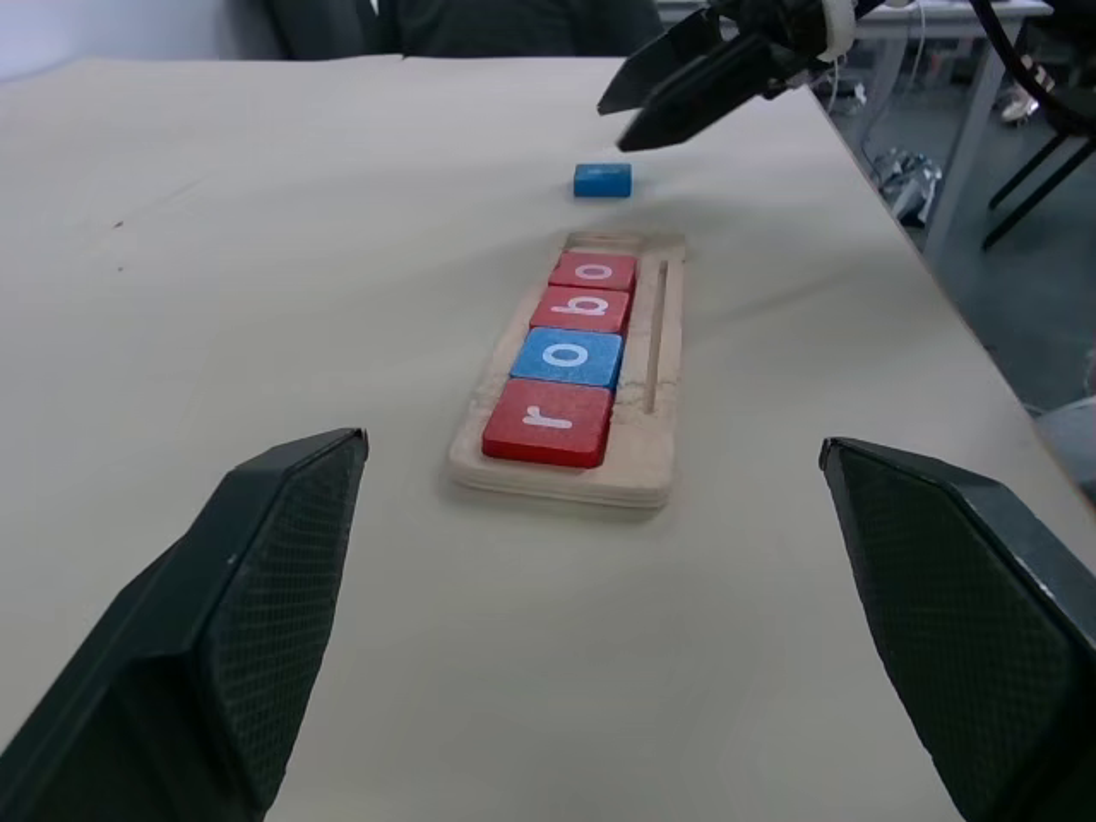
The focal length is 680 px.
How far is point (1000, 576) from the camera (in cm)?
6.4
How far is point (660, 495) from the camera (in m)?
0.170
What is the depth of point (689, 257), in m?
0.291
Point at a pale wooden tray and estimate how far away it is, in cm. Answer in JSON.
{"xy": [634, 478], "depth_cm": 16.8}
